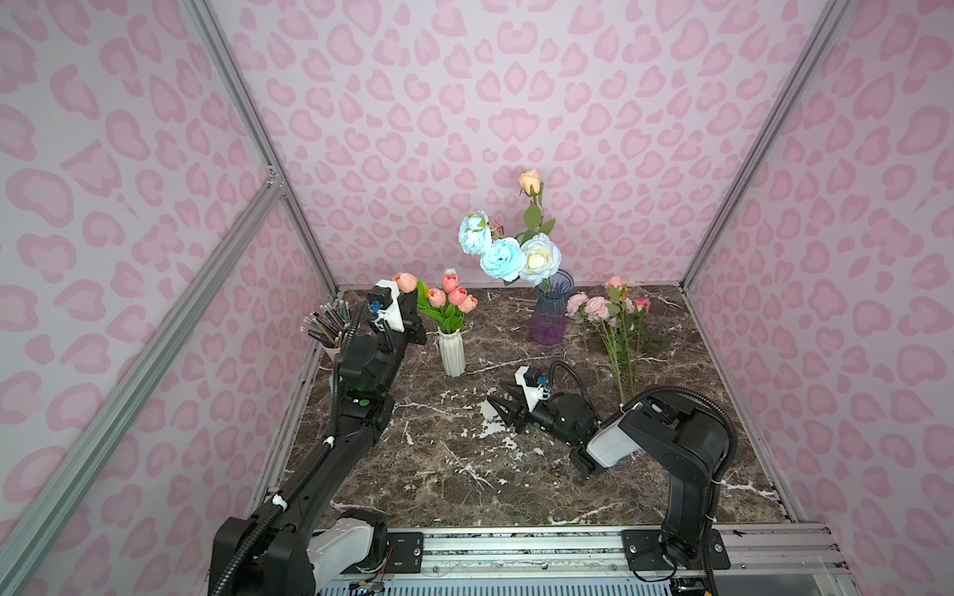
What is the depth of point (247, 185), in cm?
86.3
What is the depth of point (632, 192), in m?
1.021
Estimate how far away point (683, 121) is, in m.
0.884
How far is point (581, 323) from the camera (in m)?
1.130
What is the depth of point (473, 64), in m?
0.800
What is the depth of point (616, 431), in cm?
61.1
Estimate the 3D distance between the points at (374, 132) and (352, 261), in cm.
43.8
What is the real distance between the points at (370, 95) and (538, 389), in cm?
75.0
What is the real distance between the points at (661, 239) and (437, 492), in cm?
95.4
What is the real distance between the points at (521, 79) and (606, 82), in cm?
19.0
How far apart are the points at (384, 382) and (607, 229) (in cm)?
81.1
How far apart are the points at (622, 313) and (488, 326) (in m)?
0.391
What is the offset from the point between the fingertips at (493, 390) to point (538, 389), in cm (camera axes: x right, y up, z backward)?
9.1, 1.9, 9.3
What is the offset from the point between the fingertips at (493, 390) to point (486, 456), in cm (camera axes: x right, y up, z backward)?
-1.5, -16.3, -3.1
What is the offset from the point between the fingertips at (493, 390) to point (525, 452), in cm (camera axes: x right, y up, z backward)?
7.8, -15.5, -3.7
